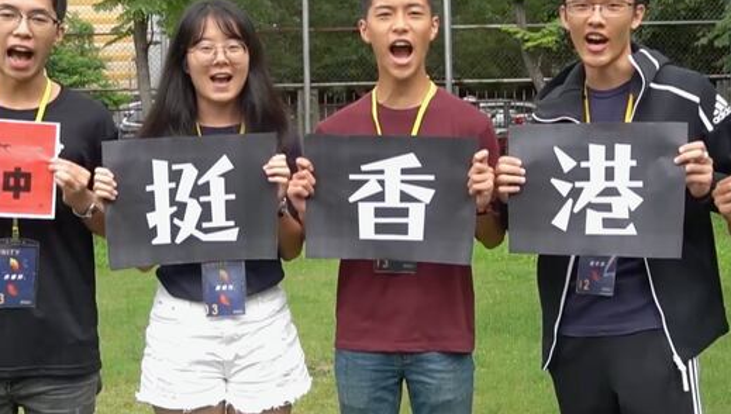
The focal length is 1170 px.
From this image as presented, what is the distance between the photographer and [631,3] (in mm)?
3544

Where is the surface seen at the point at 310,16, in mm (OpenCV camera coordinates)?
(-769, -2672, 16319)

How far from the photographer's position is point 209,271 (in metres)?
3.68

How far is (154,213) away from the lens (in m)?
3.78

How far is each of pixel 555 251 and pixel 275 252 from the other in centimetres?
88

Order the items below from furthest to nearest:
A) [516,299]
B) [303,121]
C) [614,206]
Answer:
[303,121]
[516,299]
[614,206]

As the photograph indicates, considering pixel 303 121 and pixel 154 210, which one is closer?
pixel 154 210

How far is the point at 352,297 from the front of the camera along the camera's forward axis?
3.72 m

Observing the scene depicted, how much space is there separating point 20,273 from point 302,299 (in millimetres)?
5709

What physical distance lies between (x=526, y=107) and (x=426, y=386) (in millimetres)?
12532

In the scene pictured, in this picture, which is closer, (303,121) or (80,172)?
(80,172)

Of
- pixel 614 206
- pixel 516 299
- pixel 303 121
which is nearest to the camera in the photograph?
pixel 614 206

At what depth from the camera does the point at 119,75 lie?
16.3 meters

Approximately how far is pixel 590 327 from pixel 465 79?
12.8 m

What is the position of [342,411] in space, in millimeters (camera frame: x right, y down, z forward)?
(-71, 652, 3745)

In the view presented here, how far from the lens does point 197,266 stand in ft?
12.3

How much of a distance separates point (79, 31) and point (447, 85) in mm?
5003

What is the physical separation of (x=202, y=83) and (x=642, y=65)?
4.58 ft

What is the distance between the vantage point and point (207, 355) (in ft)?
11.9

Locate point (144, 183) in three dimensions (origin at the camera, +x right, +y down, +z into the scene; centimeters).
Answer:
(-71, -8, 377)

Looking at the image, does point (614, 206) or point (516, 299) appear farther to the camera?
point (516, 299)

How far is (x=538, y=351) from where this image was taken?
24.5ft

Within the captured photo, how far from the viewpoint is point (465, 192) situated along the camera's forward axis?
12.0ft
